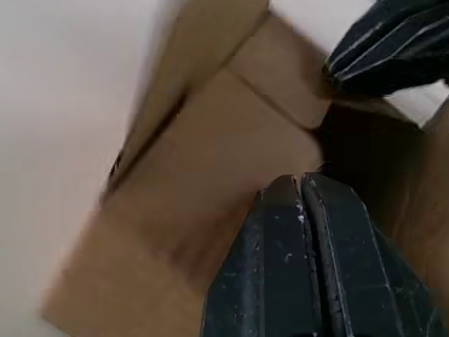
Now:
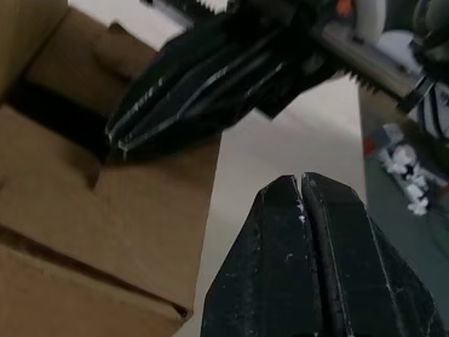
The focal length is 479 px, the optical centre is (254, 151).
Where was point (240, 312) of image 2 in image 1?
on the gripper
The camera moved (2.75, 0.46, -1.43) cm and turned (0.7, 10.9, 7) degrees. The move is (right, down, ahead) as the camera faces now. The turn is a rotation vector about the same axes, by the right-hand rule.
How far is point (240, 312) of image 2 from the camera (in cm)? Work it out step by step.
In image 1: it moves with the camera, so can't triangulate
Depth ≈ 6.0 cm
